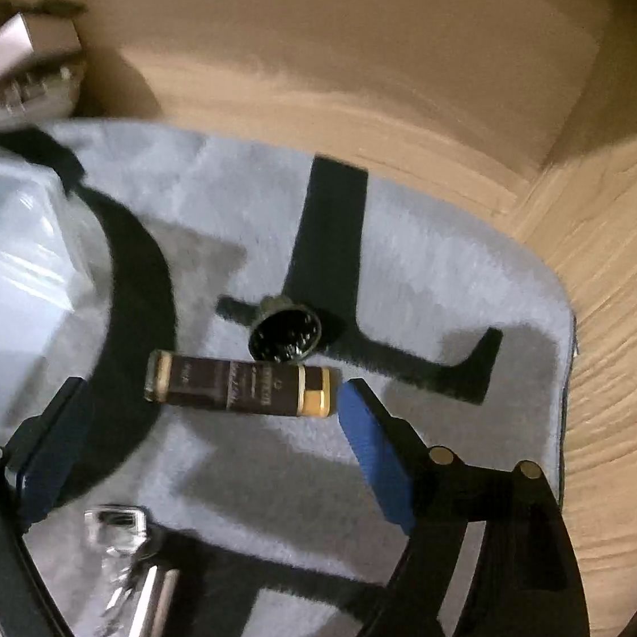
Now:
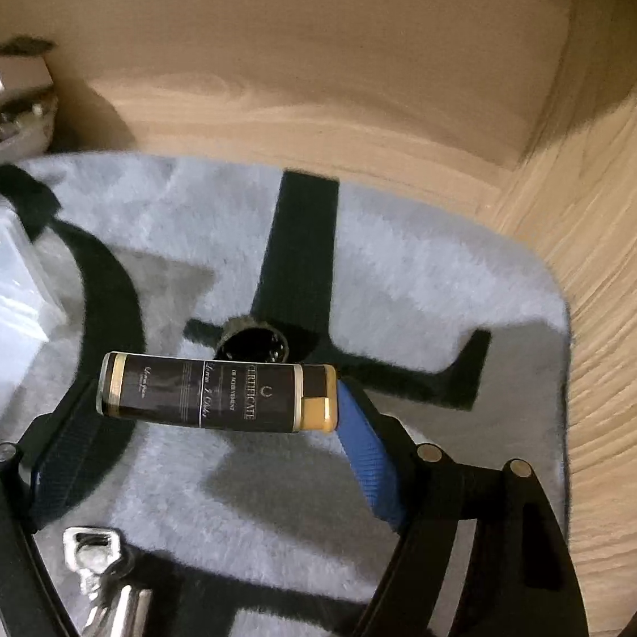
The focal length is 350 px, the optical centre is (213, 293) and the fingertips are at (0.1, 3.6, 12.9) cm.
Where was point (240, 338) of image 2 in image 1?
[275, 318]
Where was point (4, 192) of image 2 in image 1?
[25, 155]
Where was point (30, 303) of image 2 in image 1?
[58, 270]
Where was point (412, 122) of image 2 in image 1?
[438, 122]
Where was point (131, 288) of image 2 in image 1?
[162, 261]
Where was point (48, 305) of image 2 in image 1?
[77, 274]
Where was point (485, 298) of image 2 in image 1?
[500, 300]
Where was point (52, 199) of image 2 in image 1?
[77, 165]
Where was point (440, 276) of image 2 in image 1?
[459, 274]
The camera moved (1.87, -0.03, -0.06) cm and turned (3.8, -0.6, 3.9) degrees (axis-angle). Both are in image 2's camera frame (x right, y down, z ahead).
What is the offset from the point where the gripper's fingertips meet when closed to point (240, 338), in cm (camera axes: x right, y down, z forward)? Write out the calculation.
In image 1: (275, 318)
Lens distortion: small
With the camera's turn undone = (275, 318) rotated by (-3.8, 0.6, -3.9) degrees = (282, 337)
Parallax in x = 282 - 240 = 42 px
Pixels from centre = 282 - 213 = 69 px
Depth = (focal length * move right - pixels from centre * move ahead) / parallax = (350 * 1.87 - 69 * (-0.06)) / 42 = (654.5 - (-4.14)) / 42 = 658.64 / 42 = 15.7 cm
Right of the camera = (x - centre x) * depth / focal length = (240 - 213) * 15.7 / 350 = 1.2 cm
Down from the camera = (y - centre y) * depth / focal length = (338 - 293) * 15.7 / 350 = 2.0 cm
From the fingertips = (right, down, depth) - fingertips = (1.2, 2.0, 15.7) - (0.1, 3.6, 12.9) = (1.1, -1.6, 2.8) cm
Between the fingers? no
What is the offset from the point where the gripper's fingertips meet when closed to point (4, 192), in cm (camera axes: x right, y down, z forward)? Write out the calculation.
In image 1: (25, 155)
Lens distortion: too large to triangulate
Depth: about 23.3 cm
Right of the camera: about -16.6 cm
Down from the camera: about -8.0 cm
From the fingertips = (right, down, depth) - fingertips = (-16.6, -8.0, 23.3) - (0.1, 3.6, 12.9) = (-16.7, -11.6, 10.4) cm
Between the fingers? no
